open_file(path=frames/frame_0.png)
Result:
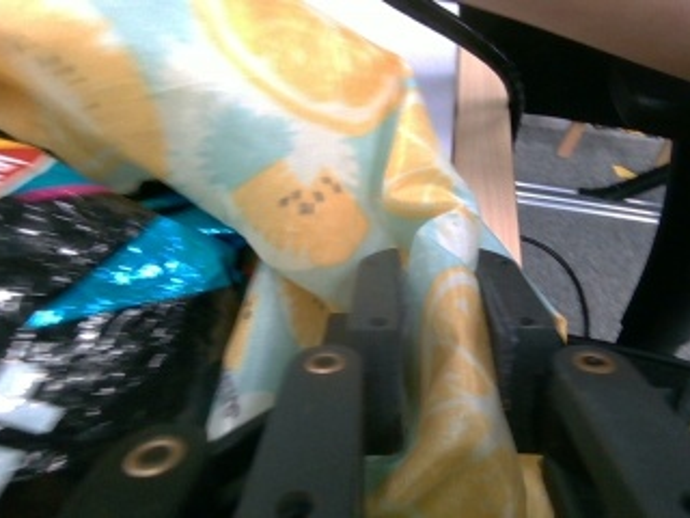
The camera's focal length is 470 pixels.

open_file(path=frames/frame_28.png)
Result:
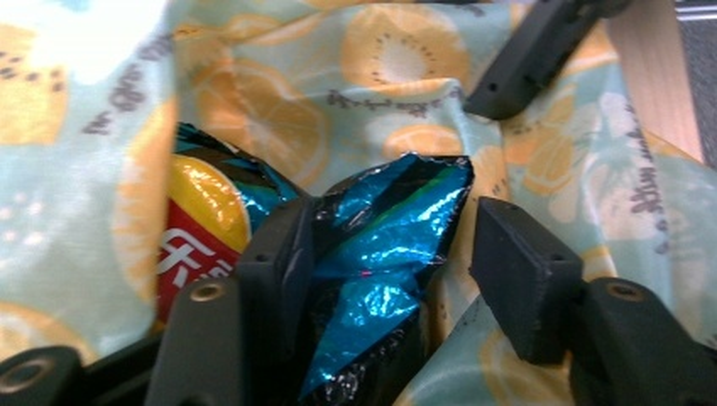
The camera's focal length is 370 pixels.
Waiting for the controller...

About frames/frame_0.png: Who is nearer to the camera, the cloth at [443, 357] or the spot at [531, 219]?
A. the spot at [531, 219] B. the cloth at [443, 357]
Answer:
B
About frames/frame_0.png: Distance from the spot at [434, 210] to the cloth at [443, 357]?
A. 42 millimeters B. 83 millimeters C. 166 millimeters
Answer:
A
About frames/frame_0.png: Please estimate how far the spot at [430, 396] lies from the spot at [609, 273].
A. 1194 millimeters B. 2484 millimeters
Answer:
A
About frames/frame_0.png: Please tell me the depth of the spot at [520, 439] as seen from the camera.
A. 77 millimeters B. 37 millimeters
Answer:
A
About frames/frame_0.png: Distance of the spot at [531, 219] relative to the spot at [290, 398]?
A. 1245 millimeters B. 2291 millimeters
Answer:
A
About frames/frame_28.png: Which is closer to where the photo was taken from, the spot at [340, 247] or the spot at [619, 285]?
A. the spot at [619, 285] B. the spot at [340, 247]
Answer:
A
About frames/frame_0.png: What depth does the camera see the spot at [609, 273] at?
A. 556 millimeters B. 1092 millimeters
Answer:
B
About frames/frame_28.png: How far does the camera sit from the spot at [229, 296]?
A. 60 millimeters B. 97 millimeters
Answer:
A
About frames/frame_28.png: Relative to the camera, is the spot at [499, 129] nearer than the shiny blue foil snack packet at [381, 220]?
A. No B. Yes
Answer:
A
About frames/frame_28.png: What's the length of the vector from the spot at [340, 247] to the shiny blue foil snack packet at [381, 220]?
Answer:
15 millimeters
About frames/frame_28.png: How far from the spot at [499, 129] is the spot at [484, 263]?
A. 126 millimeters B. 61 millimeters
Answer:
B
